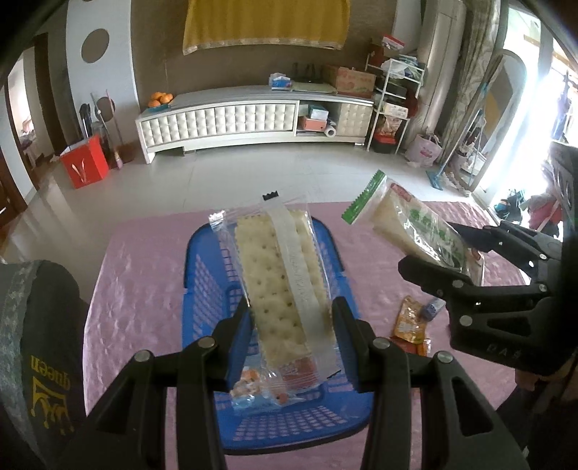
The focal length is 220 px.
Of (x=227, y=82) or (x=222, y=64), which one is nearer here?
(x=222, y=64)

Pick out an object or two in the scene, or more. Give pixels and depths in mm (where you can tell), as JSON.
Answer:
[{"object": "small blue packet", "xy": [434, 307], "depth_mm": 334}, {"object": "orange packet", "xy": [410, 320], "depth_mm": 332}, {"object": "clear cracker pack", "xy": [285, 275]}, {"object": "blue basket", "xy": [202, 289], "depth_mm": 247}]

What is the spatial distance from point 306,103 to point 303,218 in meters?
1.491

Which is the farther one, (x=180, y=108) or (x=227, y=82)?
(x=227, y=82)

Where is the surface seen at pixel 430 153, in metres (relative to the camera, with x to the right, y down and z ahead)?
(1.110, -0.709, 1.417)

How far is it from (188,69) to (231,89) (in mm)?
390

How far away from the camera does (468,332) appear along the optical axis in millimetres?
88

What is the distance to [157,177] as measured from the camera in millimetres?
1204

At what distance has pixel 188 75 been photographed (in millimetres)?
1136

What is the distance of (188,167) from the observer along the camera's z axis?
4.191 ft

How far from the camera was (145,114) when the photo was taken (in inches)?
40.99

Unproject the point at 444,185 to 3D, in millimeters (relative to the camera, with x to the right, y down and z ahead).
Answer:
(1221, -450, 1418)

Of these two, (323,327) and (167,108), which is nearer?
(323,327)

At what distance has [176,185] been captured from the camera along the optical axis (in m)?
1.165

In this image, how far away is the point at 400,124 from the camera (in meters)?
1.406

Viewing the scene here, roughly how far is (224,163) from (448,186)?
1698 mm

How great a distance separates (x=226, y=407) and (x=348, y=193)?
1211 millimetres

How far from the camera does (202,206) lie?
3.543 ft
